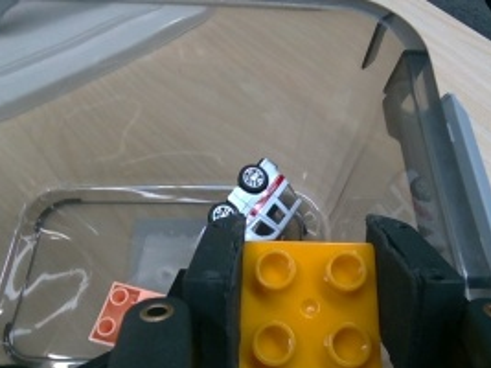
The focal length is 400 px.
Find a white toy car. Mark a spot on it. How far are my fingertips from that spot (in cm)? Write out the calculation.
Where the fingertips would meet: pixel (303, 244), depth ≈ 11.2 cm
White toy car: pixel (262, 197), depth ≈ 21.8 cm
Forward = object depth - fingertip depth = 21.8 - 11.2 = 10.6 cm
Right of the fingertips ≈ -1.4 cm
Down from the fingertips ≈ -1.9 cm
Straight-line distance = √(forward² + right² + down²) = √(10.6² + (-1.4)² + (-1.9)²) = 10.9 cm
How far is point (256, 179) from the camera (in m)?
0.220
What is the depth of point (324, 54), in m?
0.183
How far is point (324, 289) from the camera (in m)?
0.091
